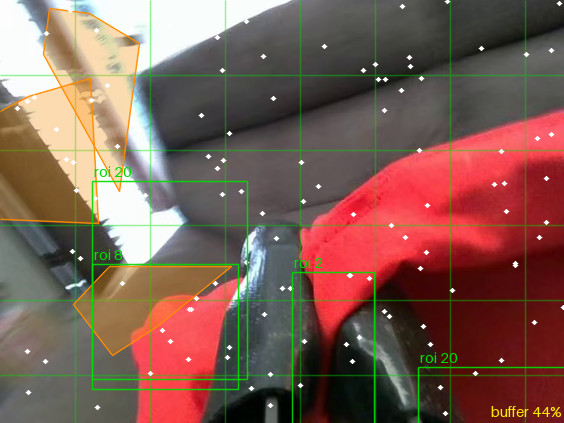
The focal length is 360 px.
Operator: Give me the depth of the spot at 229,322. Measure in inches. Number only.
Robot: 2.2
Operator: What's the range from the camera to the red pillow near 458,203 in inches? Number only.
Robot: 2.4
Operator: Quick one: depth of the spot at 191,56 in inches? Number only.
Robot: 31.5
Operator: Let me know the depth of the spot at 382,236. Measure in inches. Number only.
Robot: 2.4
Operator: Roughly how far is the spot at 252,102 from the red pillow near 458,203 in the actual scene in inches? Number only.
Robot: 29.4
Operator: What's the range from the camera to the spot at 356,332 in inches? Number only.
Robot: 2.1
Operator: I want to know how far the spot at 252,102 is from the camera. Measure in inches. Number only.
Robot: 30.1
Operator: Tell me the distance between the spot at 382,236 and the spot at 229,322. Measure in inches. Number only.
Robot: 1.1
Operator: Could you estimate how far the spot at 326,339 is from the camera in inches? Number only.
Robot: 2.3
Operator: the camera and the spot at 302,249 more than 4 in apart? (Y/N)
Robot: N
